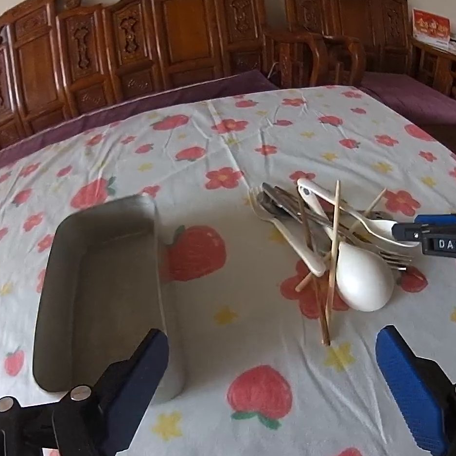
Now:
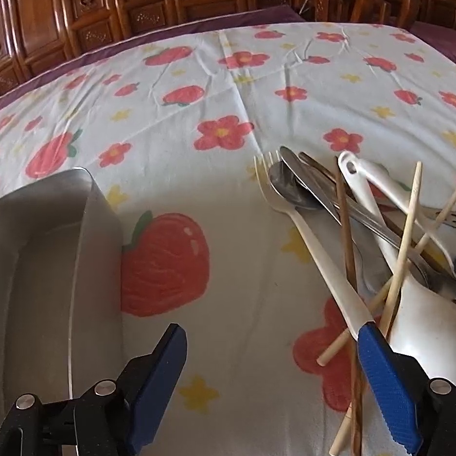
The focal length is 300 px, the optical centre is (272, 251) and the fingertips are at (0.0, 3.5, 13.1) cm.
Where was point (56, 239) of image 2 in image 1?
[114, 245]
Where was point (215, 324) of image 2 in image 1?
[232, 279]
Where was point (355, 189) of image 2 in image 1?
[309, 203]
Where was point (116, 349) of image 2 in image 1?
[172, 300]
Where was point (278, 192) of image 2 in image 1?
[264, 209]
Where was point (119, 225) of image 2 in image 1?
[164, 233]
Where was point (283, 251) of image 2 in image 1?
[269, 239]
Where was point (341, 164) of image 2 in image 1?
[300, 190]
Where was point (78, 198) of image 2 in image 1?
[140, 214]
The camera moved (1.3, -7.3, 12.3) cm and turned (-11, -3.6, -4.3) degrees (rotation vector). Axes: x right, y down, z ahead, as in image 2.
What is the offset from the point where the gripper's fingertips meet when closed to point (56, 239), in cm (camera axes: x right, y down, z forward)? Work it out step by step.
In image 1: (114, 245)
Lens distortion: too large to triangulate
Depth ≈ 19.7 cm
Right of the camera ≈ -17.5 cm
Down from the camera ≈ -1.0 cm
Offset = (right, down, depth) - fingertips = (-17.5, -1.0, 19.7) - (0.0, 3.5, 13.1) = (-17.5, -4.5, 6.6) cm
Is that point where the fingertips would close? no
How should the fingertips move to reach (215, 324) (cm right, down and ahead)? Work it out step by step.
In image 1: (232, 279)
Lens distortion: small
Corrected for the turn = (232, 279) rotated by (11, 3.6, 4.3) degrees = (251, 219)
Parallax in y = 219 - 324 = -105 px
Pixels from centre = 219 - 251 = -32 px
Depth = (focal length * move down - pixels from centre * move ahead) / parallax = (300 * (-7.3) - (-32) * 12.3) / (-105) = (-2190 - (-393.6)) / (-105) = -1796.4 / (-105) = 17.1 cm
Right of the camera ≈ -3.4 cm
Down from the camera ≈ 4.3 cm
Offset = (right, down, depth) - fingertips = (-3.4, 4.3, 17.1) - (0.0, 3.5, 13.1) = (-3.4, 0.8, 4.0) cm
Is that point where the fingertips would close? no
